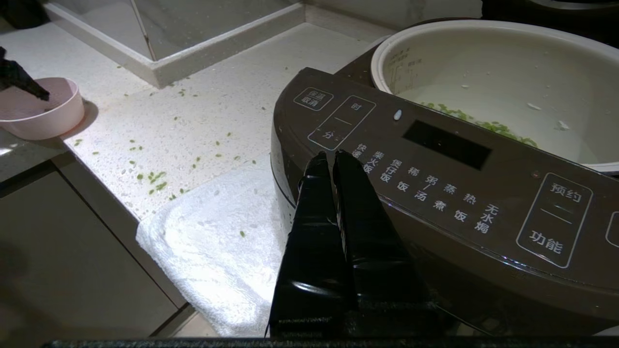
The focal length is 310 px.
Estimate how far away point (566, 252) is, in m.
0.12
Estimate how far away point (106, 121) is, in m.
0.51
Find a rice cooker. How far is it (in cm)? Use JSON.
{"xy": [435, 193], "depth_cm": 14.6}
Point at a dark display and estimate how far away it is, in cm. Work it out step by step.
Position in the image: (447, 145)
Opposite edges: (408, 127), (486, 160)
Size in pixels = √((486 − 408)² + (160 − 127)²) = 85 px
Real size ≈ 4.3 cm
Depth = focal length × real size / size in pixels = 310 × 4.3 / 85 = 15.7 cm
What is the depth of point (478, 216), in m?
0.14
